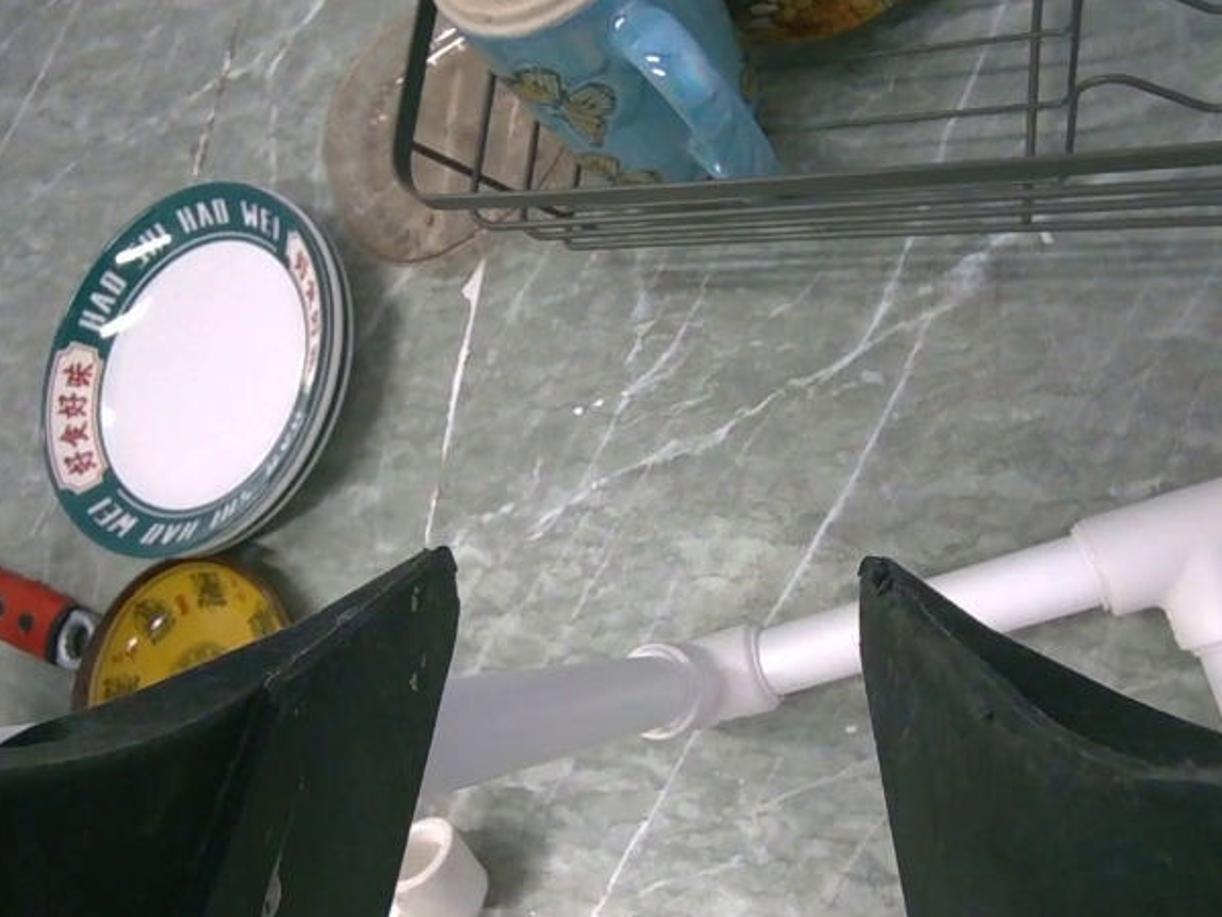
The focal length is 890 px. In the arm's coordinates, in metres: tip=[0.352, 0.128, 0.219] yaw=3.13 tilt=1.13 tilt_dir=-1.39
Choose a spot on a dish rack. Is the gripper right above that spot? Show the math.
Dish rack: pixel (1039, 104)
Going straight down, the gripper lands at: (885, 624)
Gap right in the image: about 0.072 m
Gap up in the image: about 0.188 m
Image right, in the arm's axes = (cos(yaw), sin(yaw)) = (cos(3.13), sin(3.13)) = (-1.000, 0.012)
Image up, in the arm's axes = (-sin(yaw), cos(yaw)) = (-0.012, -1.000)
Move = gap right * image right + gap up * image up = 0.072 * (-1.000, 0.012) + 0.188 * (-0.012, -1.000) = (-0.074, -0.187) m
New position = tip + move = (0.352, 0.128) + (-0.074, -0.187) = (0.278, -0.059) m
Distance to move = sqrt((-0.074)^2 + (-0.187)^2) = 0.201 m
Lined up (within 0.02 m)? 0.201 >= 0.02, so no
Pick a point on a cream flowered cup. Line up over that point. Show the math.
Cream flowered cup: pixel (805, 19)
Going straight down, the gripper lands at: (885, 624)
Gap right in the image: about -0.011 m
Gap up in the image: about 0.233 m
Image right, in the arm's axes = (cos(yaw), sin(yaw)) = (cos(3.13), sin(3.13)) = (-1.000, 0.012)
Image up, in the arm's axes = (-sin(yaw), cos(yaw)) = (-0.012, -1.000)
Move = gap right * image right + gap up * image up = -0.011 * (-1.000, 0.012) + 0.233 * (-0.012, -1.000) = (0.008, -0.233) m
New position = tip + move = (0.352, 0.128) + (0.008, -0.233) = (0.360, -0.105) m
Distance to move = sqrt(0.008^2 + (-0.233)^2) = 0.233 m
Lined up before the move (within 0.02 m)? 0.233 >= 0.02, so no
